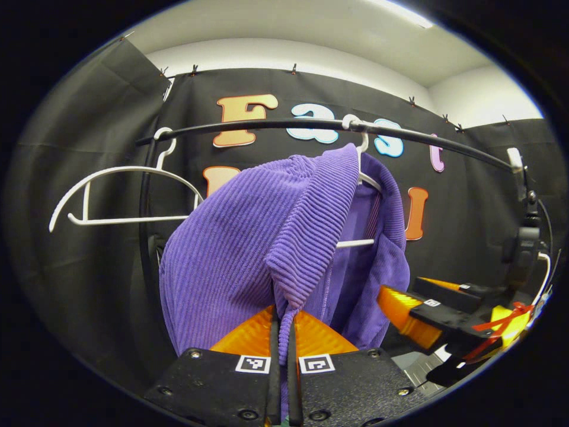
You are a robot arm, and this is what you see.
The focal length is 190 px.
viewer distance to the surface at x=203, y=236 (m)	0.130
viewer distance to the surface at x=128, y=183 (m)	0.546
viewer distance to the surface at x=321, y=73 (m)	0.774
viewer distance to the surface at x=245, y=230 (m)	0.135
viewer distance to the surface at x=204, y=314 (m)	0.120
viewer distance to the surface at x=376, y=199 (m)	0.252
